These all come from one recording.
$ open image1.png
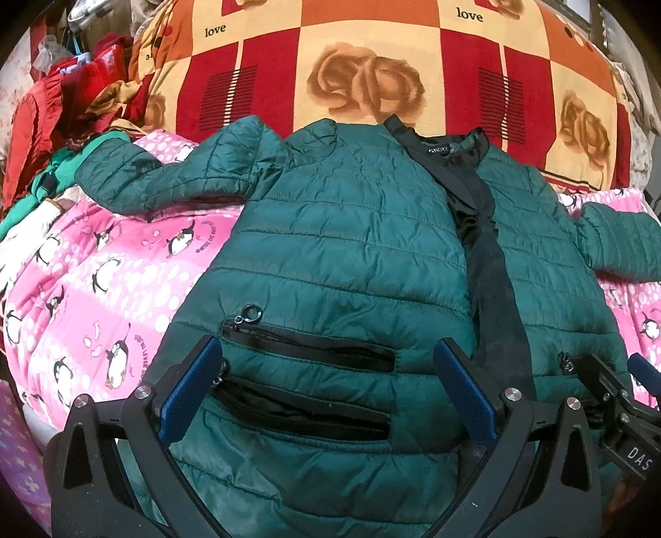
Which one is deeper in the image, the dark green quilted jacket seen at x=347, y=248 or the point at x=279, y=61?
point at x=279, y=61
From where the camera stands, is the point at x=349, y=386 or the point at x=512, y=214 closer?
point at x=349, y=386
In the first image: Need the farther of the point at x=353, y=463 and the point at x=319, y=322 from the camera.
point at x=319, y=322
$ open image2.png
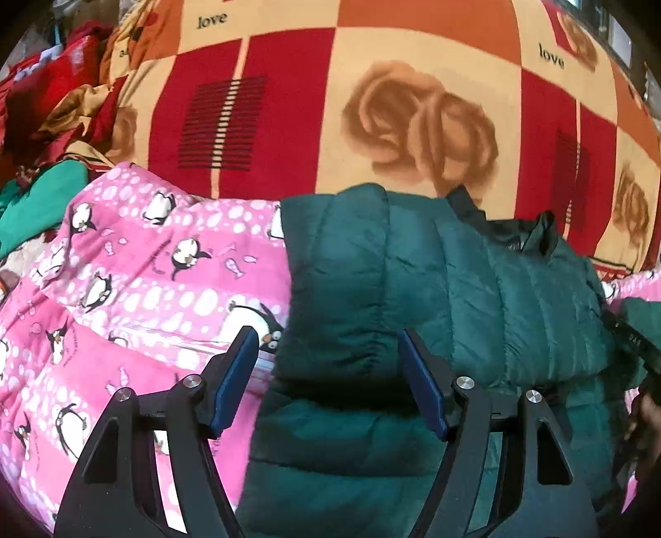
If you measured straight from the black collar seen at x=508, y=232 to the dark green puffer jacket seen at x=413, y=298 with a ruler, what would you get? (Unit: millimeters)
206
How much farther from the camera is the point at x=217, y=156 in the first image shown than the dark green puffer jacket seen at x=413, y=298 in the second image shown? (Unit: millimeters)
77
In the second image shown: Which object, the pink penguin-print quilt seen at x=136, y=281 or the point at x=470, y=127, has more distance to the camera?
point at x=470, y=127
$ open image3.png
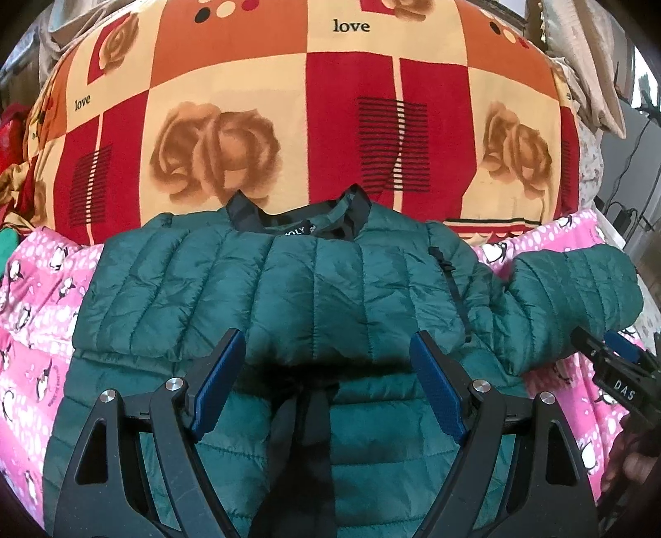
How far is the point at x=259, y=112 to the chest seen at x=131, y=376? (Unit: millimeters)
338
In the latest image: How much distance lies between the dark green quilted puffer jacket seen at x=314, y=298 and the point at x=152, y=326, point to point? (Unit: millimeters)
140
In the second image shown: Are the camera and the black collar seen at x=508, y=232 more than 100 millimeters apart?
Yes.
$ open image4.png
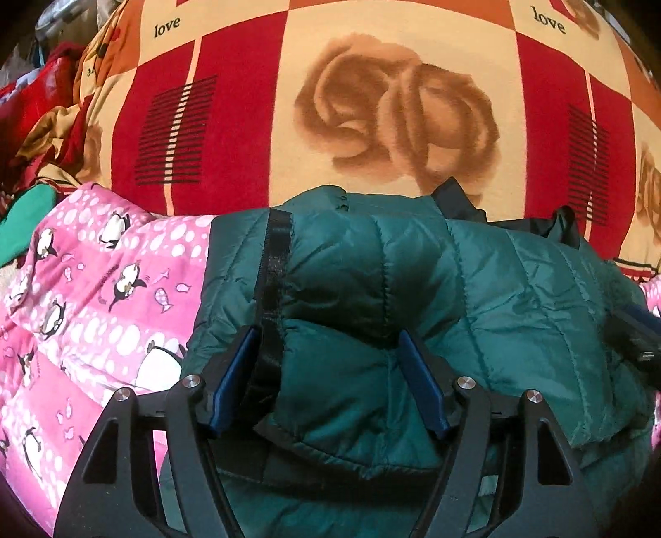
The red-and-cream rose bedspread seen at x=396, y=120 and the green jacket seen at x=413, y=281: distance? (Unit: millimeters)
168
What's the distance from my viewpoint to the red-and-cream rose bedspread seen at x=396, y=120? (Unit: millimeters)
198
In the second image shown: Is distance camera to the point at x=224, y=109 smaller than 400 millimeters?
Yes.
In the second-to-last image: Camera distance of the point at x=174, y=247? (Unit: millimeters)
234
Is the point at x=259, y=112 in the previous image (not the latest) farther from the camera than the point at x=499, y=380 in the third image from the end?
Yes.
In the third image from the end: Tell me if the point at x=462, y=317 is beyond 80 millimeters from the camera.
Yes.
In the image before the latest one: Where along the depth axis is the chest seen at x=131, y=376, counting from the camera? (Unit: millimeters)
149
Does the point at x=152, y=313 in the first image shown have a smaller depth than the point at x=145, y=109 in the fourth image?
Yes.
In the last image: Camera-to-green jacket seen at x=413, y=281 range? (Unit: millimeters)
114
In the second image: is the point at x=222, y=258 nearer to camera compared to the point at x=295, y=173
Yes.
